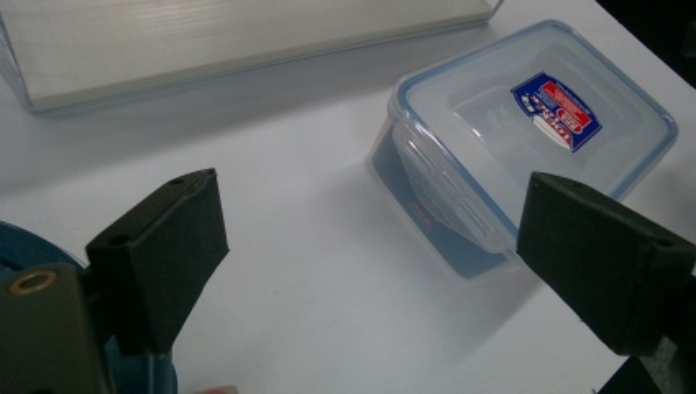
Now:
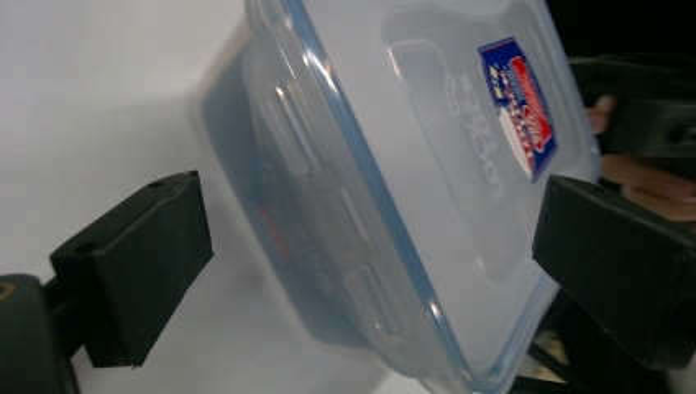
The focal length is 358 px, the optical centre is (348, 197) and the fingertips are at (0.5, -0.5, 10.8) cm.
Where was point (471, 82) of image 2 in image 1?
[507, 109]
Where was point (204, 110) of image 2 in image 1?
[374, 164]
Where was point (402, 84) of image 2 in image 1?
[464, 123]
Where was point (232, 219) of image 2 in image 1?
[397, 216]
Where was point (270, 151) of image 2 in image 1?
[411, 169]
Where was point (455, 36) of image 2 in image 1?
[492, 90]
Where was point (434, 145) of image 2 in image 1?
[487, 145]
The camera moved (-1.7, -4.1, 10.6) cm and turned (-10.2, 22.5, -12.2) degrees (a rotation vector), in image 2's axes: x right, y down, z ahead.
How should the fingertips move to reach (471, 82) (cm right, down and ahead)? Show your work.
Match in image 1: (507, 109)
Lens distortion: small
With the camera's turn undone = (507, 109) rotated by (10.2, -22.5, 12.2) degrees = (382, 70)
Disparity in x = 382 - 471 = -89 px
Pixels from centre = 382 - 348 = 34 px
Depth = (focal length * move right - pixels from centre * move ahead) / disparity = (358 * (-1.7) - 34 * 10.6) / (-89) = (-608.6 - 360.4) / (-89) = -969 / (-89) = 10.9 cm
Right of the camera = (x - centre x) * depth / focal length = (471 - 348) * 10.9 / 358 = 3.7 cm
Down from the camera = (y - centre y) * depth / focal length = (82 - 197) * 10.9 / 358 = -3.5 cm
Offset = (right, down, depth) - fingertips = (3.7, -3.5, 10.9) - (0.5, -0.5, 10.8) = (3.2, -3.0, 0.1) cm
Between the fingers? no
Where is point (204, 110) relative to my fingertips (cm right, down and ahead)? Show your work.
Match in image 1: (374, 164)
Lens distortion: small
With the camera's turn undone = (374, 164) rotated by (10.2, -22.5, 12.2) degrees = (243, 85)
Disparity in x = 243 - 204 = 39 px
Pixels from centre = 243 - 348 = -105 px
Depth = (focal length * move right - pixels from centre * move ahead) / disparity = (358 * (-1.7) - (-105) * 10.6) / 39 = (-608.6 - (-1113)) / 39 = 504.4 / 39 = 12.9 cm
Right of the camera = (x - centre x) * depth / focal length = (204 - 348) * 12.9 / 358 = -5.2 cm
Down from the camera = (y - centre y) * depth / focal length = (110 - 197) * 12.9 / 358 = -3.1 cm
Offset = (right, down, depth) - fingertips = (-5.2, -3.1, 12.9) - (0.5, -0.5, 10.8) = (-5.7, -2.6, 2.1) cm
Between the fingers? no
